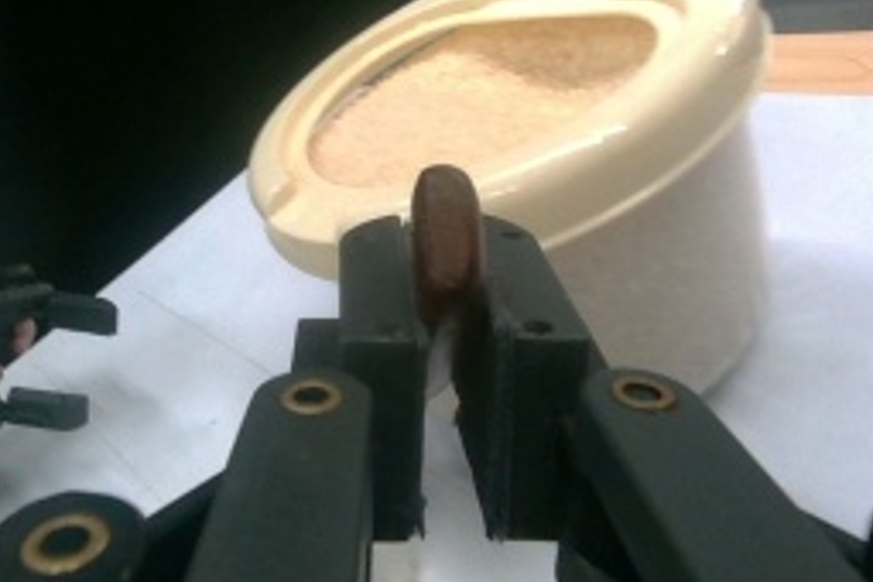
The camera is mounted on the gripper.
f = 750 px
Between the spoon and the tub, the one more in the foreground is the spoon.
The longest side of the spoon is approximately 19 mm.
